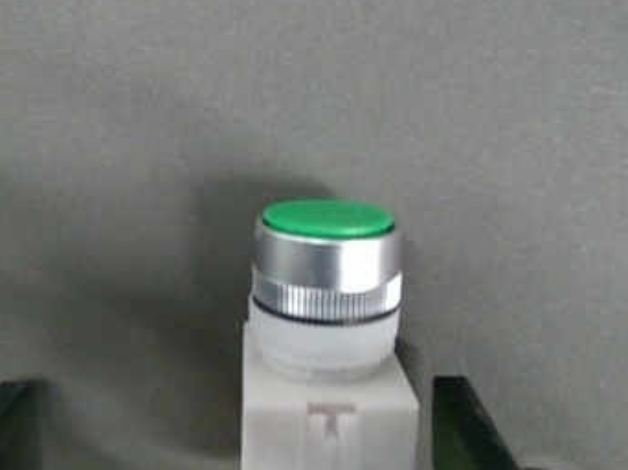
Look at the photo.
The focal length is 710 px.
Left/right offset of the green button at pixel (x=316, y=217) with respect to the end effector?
17mm to the right
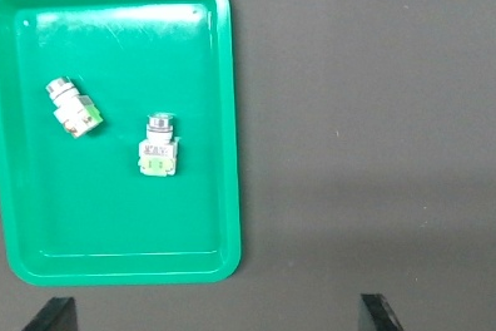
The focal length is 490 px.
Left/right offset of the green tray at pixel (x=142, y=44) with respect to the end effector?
109mm to the left
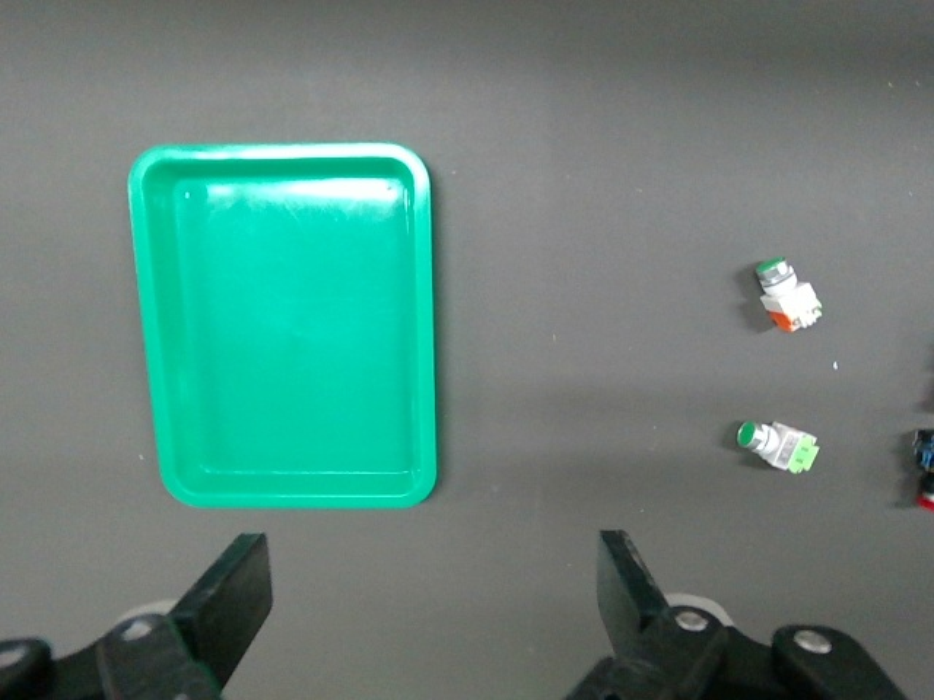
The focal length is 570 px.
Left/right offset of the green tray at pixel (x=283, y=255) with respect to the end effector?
164mm to the left
